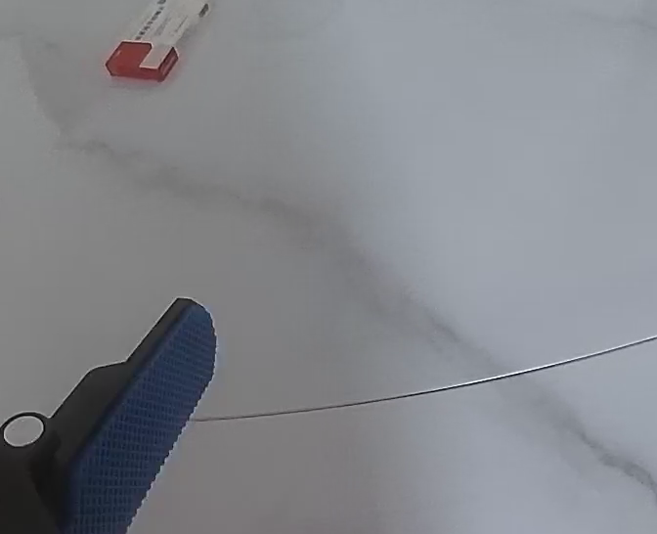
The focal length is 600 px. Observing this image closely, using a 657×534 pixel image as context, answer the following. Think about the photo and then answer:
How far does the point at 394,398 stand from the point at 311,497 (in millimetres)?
94

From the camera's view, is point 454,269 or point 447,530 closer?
point 447,530

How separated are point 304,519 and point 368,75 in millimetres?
413

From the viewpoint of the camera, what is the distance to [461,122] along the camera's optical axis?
526mm

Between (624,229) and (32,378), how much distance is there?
0.52 meters

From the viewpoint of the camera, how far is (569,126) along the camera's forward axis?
50.0cm

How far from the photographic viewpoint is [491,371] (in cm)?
41.7

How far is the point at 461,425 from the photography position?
402 millimetres

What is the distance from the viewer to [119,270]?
0.52 m

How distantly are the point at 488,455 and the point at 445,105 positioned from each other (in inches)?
12.60

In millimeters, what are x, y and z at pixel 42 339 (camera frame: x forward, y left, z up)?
(505, 261, -77)

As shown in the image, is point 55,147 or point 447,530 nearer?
point 447,530

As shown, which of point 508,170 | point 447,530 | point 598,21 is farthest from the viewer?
point 598,21

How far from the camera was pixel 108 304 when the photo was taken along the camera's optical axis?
0.51m

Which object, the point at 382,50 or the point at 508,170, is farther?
the point at 382,50

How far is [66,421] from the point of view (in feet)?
0.29

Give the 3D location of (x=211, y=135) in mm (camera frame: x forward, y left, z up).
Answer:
(579, 117, 124)

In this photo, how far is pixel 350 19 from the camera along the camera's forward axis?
0.63m

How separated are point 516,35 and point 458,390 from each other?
0.38 m

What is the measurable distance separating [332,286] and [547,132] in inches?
9.22

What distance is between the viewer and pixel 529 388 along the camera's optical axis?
403 mm

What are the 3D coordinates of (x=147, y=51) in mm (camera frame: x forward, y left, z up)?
(643, 217, 233)

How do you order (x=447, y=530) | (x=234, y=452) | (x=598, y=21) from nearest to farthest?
(x=447, y=530), (x=234, y=452), (x=598, y=21)
